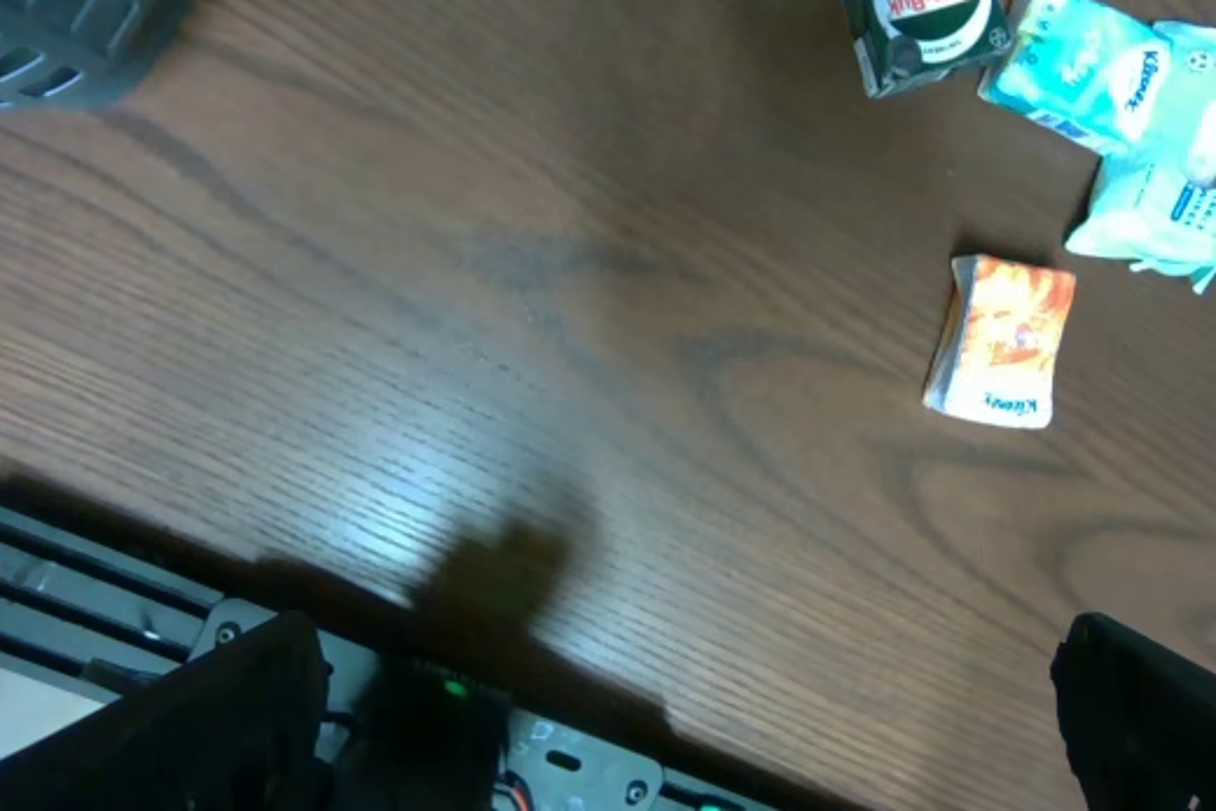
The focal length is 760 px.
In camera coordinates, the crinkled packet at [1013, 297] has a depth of 33 centimeters.
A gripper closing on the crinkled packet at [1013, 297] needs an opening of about 5 centimeters.
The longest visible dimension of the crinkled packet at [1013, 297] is 7 centimeters.
